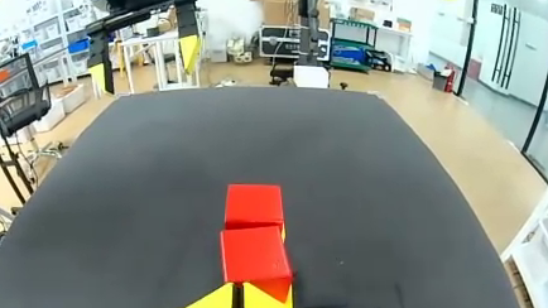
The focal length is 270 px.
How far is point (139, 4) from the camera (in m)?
0.228
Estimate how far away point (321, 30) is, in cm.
308.8
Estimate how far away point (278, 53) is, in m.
3.210
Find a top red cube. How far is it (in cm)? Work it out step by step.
Position in the image: (253, 205)
Edge pixels: (226, 206), (282, 207)
Span in the image = √((282 − 226)² + (207 − 206)²) = 56 px
Real span ≈ 3.0 cm
Depth = focal length × real span / span in the image = 270 × 3.0 / 56 = 14.5 cm
